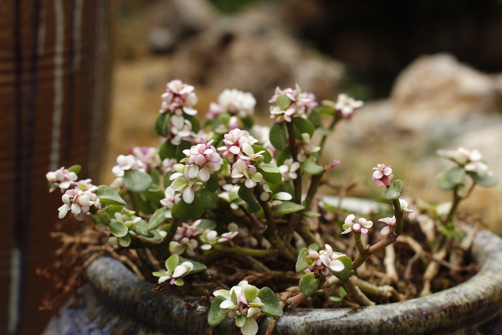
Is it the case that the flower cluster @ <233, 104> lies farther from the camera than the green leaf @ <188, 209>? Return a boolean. True
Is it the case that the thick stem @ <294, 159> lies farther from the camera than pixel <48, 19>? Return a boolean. False
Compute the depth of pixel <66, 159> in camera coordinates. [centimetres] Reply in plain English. The camera is separated from pixel <66, 159> by 60.6 cm.
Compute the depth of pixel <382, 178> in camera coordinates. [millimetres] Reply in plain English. Pixel <382, 178> has a depth from the camera of 328 mm.
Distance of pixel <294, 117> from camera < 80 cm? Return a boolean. True
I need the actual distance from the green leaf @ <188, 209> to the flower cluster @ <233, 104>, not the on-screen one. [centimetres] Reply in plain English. The distance separating the green leaf @ <188, 209> and the flower cluster @ <233, 104> is roughly 9.5 cm.
